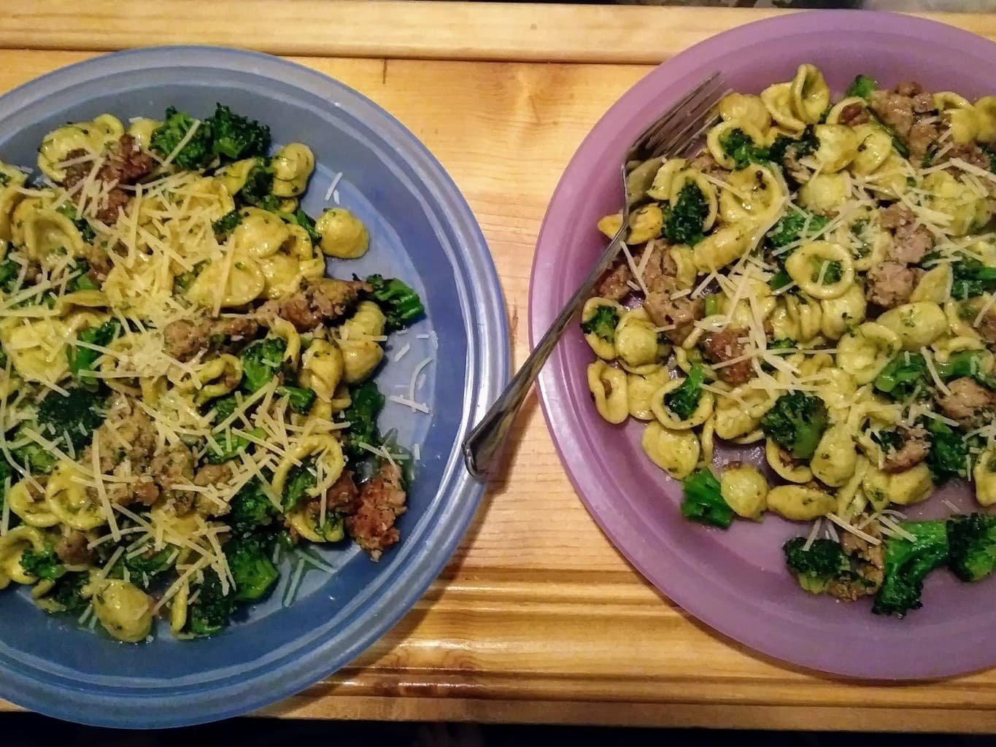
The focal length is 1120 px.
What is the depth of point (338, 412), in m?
0.46
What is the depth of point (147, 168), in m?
0.46
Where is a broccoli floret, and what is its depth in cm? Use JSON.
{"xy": [910, 567], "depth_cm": 45.1}
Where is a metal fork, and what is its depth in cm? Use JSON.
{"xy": [646, 147], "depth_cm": 46.5}
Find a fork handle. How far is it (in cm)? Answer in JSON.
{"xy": [529, 373], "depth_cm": 42.4}
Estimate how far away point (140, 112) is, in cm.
48.2
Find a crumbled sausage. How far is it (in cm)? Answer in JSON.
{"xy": [316, 303], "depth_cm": 45.1}
